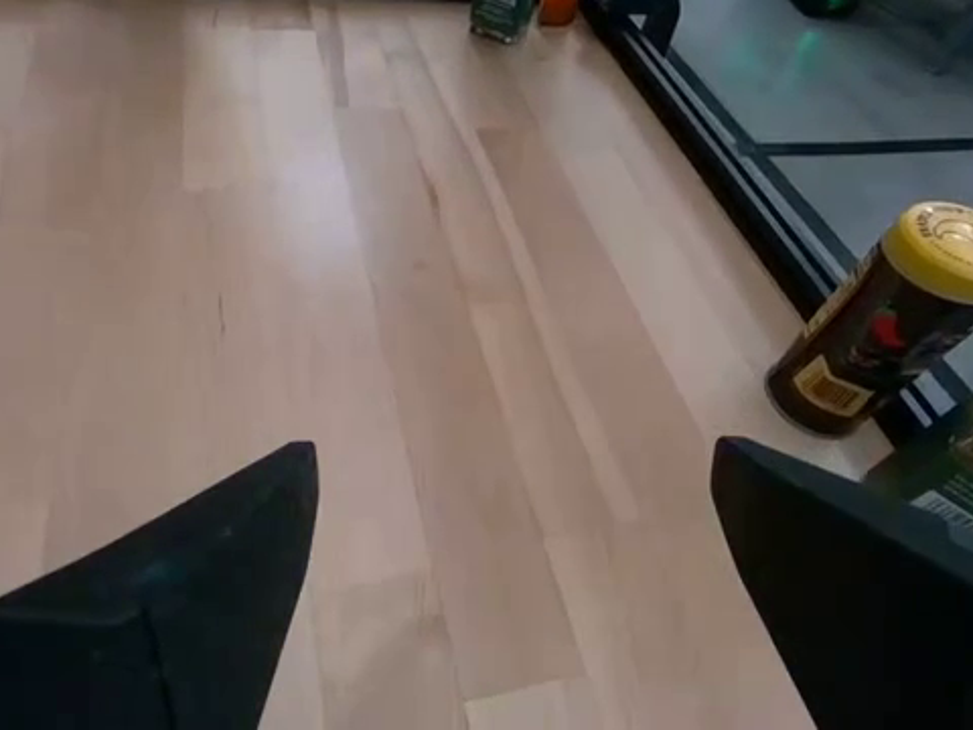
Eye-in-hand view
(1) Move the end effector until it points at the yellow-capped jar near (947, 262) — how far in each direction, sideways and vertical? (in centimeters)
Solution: 18.1 right; 0.4 up
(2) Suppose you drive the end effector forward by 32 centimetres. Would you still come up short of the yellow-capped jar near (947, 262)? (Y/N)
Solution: N.
